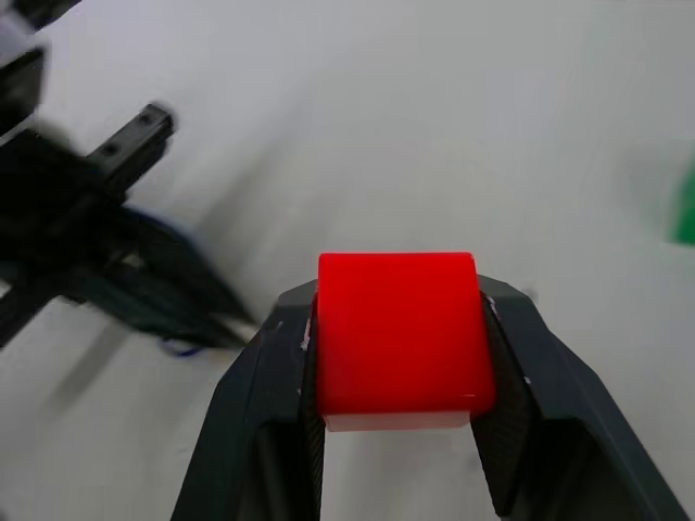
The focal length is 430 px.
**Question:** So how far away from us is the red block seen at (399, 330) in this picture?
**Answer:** Approximately 7.6 centimetres.

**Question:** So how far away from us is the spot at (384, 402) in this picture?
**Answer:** Approximately 7.1 centimetres.

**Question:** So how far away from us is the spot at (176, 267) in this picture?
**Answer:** Approximately 14.9 centimetres.

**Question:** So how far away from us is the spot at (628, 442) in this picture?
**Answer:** Approximately 5.8 centimetres.

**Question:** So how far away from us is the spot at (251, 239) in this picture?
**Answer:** Approximately 20.8 centimetres.

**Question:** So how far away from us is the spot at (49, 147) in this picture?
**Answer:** Approximately 13.6 centimetres.

